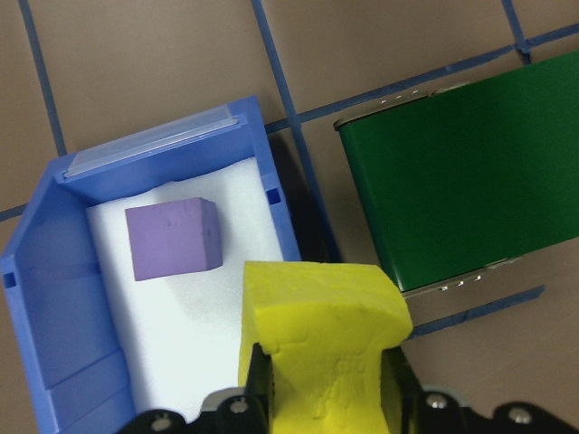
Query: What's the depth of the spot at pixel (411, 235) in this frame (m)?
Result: around 0.343 m
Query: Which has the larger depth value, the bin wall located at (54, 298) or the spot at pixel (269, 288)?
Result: the bin wall located at (54, 298)
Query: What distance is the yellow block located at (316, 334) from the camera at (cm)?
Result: around 14.1 cm
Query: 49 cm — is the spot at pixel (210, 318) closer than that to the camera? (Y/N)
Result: Y
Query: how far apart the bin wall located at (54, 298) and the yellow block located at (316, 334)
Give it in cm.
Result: around 25.9 cm
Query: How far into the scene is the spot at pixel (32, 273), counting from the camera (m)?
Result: around 0.301 m
